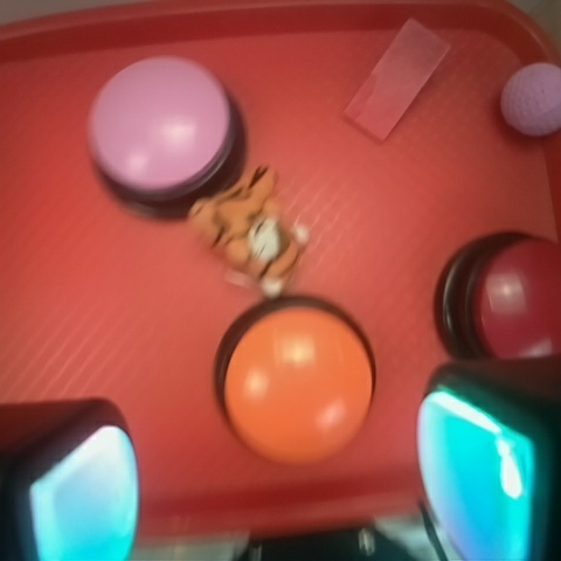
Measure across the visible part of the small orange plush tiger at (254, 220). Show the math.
Real size ≈ 5.2 cm
Endpoints: (224, 190), (296, 262)
Apparent size = sqrt((296 - 224)^2 + (262 - 190)^2) = 102 px
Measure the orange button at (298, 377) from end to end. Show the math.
Real size ≈ 7.4 cm
Endpoints: (298, 307), (298, 462)
Apparent size = 462 - 307 = 155 px
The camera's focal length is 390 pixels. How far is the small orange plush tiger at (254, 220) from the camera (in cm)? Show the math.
Depth = focal length * real size / apparent size = 390 * 5.2 / 102 = 19.9 cm
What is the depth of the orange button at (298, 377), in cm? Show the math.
Depth = focal length * real size / apparent size = 390 * 7.4 / 155 = 18.6 cm
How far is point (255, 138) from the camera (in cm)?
22.4
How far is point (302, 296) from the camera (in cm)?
21.2
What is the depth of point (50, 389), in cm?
20.5
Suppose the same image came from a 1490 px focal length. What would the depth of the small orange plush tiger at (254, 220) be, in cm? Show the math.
Depth = focal length * real size / apparent size = 1490 * 5.2 / 102 = 76.0 cm
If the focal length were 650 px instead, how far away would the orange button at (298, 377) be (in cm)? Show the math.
Depth = focal length * real size / apparent size = 650 * 7.4 / 155 = 31.0 cm
